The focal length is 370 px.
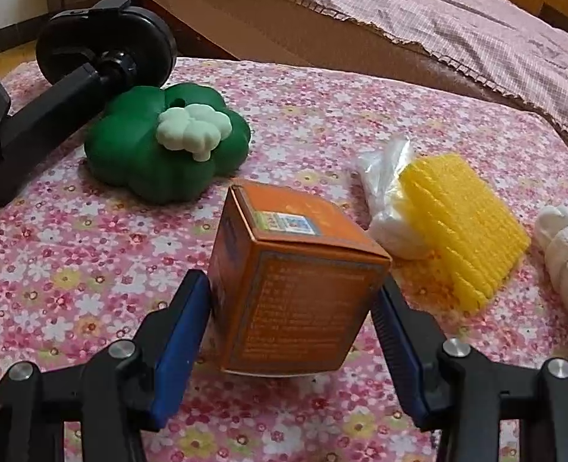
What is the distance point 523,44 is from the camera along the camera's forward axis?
2.650 feet

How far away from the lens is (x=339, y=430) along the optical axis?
12.4 cm

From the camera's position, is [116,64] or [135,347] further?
[116,64]

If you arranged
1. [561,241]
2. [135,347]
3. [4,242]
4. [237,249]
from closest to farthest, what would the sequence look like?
[135,347] < [237,249] < [4,242] < [561,241]

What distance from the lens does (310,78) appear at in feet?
0.934

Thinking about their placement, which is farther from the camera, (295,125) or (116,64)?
(295,125)

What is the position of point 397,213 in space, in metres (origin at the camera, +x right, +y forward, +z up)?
(0.053, 0.165, 0.007)

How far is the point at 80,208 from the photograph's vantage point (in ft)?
0.554

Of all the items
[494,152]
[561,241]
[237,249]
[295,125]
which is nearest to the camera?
[237,249]

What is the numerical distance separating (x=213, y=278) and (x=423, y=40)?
2.733 ft

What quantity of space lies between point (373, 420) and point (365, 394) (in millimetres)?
12

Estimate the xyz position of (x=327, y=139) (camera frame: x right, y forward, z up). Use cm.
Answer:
(2.9, 23.5, 6.0)

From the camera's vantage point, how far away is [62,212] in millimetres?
164

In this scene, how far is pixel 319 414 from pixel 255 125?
0.591 feet

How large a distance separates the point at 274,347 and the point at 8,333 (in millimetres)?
116

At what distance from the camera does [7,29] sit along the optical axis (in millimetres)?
1203

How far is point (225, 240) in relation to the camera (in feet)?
0.367

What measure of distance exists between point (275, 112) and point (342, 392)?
0.620ft

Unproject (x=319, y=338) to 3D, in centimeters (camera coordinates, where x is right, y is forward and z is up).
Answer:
(1.0, 10.9, -3.3)

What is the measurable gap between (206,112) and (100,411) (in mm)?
151

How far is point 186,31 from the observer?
4.072 ft

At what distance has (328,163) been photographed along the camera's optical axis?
221 mm

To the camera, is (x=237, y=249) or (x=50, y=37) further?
(x=50, y=37)
